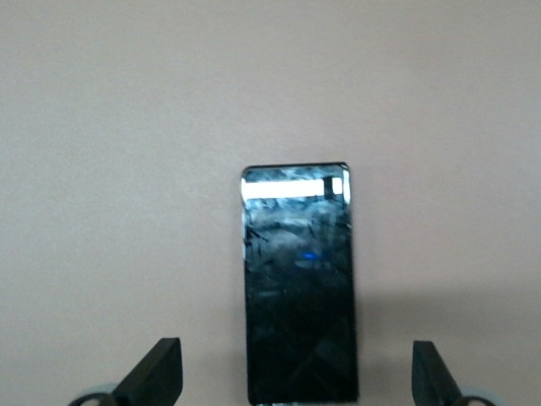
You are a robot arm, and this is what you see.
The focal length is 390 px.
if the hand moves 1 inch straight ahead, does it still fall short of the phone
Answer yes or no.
yes
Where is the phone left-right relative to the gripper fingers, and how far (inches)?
left: 0.2 inches
